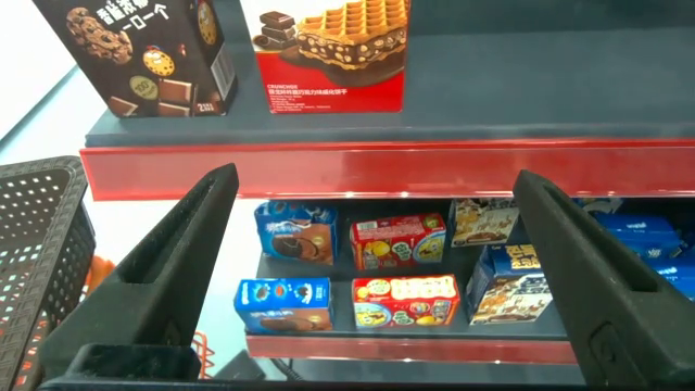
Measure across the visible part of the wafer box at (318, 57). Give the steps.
Physical size: about 9.3 cm
Opposite edges: (256, 57), (404, 57)
Size in pixels = 404 - 256 = 148 px
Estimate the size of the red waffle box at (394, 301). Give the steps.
Physical size: about 14.5 cm
Opposite edges: (354, 303), (459, 299)
Size in pixels = sqrt((459 - 354)^2 + (303 - 299)^2) = 105 px
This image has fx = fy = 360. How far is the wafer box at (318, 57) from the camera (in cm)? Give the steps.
Distance from the camera = focal length * physical size / size in pixels = 360 * 9.3 / 148 = 22.6 cm
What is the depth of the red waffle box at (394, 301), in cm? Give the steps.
Distance from the camera = focal length * physical size / size in pixels = 360 * 14.5 / 105 = 49.7 cm
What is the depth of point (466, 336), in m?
0.52
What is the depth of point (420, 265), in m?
0.60
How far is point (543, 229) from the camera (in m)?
0.11
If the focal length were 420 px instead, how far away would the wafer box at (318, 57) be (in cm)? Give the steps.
Distance from the camera = focal length * physical size / size in pixels = 420 * 9.3 / 148 = 26.4 cm
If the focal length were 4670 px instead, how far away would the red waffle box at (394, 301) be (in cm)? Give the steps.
Distance from the camera = focal length * physical size / size in pixels = 4670 * 14.5 / 105 = 644.9 cm
